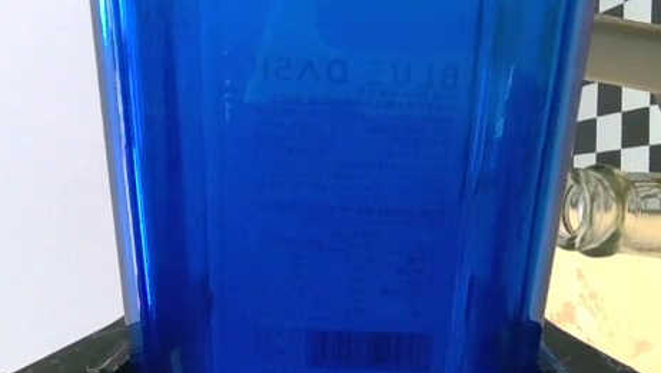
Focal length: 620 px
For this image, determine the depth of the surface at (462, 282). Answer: Roughly 8.3 cm.
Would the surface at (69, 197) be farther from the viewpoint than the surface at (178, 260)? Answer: Yes.
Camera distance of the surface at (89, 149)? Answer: Roughly 64.2 cm.
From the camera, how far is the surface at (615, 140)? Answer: Roughly 57.2 cm.
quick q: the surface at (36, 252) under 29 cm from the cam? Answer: No.
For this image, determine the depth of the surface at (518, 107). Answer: Roughly 7.4 cm.
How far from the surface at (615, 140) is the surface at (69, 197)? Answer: Roughly 54.7 cm.
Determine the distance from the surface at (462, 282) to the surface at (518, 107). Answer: Roughly 2.5 cm.
